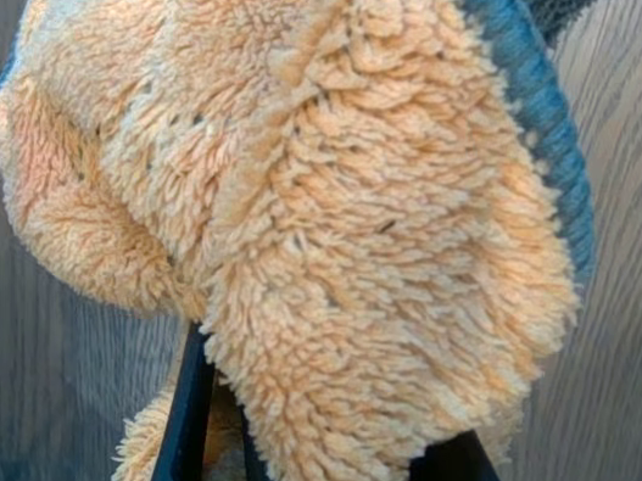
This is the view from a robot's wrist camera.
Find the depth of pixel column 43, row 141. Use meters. 0.142 m.
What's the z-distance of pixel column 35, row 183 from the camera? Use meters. 0.143 m.
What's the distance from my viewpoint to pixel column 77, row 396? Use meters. 0.450 m.
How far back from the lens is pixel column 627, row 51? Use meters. 0.413 m.
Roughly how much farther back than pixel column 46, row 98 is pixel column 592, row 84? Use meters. 0.283 m.
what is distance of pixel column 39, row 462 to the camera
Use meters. 0.465 m.
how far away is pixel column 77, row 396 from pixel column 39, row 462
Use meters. 0.057 m.
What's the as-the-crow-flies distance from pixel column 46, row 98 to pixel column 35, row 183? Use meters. 0.018 m.
